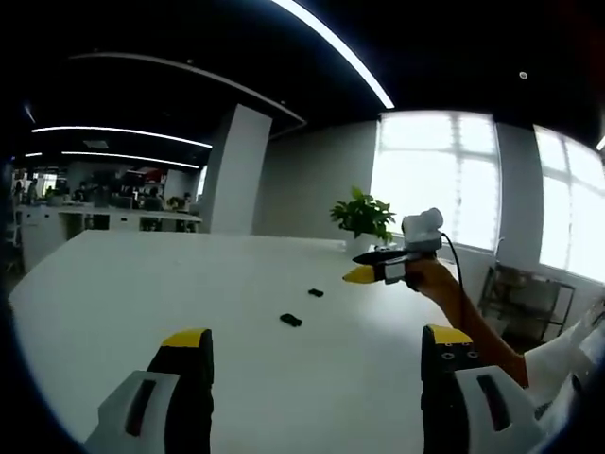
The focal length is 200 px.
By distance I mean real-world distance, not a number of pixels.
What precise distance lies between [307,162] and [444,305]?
341.2 centimetres

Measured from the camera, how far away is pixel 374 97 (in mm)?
2324

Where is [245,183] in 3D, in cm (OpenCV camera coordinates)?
(-99.0, -83.0, 279.5)

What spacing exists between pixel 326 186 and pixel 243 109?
1835 mm

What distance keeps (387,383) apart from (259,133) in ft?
10.960

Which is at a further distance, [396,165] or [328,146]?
[328,146]

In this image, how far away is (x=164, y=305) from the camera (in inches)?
8.97

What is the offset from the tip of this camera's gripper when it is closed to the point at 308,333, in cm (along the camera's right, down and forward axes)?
(-0.1, 7.8, 12.7)

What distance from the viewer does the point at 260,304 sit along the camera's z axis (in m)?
0.318

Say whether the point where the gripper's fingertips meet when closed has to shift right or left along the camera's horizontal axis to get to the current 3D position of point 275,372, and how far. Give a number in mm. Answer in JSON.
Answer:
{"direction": "left", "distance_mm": 33}

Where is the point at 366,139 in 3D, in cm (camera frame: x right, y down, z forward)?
(81.4, -147.5, 264.2)

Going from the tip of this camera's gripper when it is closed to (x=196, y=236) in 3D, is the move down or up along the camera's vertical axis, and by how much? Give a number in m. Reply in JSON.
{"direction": "up", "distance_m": 0.059}

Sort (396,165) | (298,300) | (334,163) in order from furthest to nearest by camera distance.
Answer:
(334,163), (396,165), (298,300)

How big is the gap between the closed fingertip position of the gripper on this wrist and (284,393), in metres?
0.086

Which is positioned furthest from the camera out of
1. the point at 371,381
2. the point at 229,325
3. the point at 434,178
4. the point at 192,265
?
the point at 434,178

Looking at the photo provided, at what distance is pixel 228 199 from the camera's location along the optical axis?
263.0 cm

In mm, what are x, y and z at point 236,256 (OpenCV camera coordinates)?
(-240, 58, 610)

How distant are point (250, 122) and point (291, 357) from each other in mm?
3249

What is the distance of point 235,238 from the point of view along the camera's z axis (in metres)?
0.970

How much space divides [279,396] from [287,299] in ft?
0.766

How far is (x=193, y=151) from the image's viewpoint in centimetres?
443.8

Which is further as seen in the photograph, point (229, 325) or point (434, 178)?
point (434, 178)

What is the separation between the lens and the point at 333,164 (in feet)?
9.848

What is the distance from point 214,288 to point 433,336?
36.2 centimetres

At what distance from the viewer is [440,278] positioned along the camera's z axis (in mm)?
273

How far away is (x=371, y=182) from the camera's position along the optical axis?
8.458 ft

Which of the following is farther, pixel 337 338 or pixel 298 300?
pixel 298 300
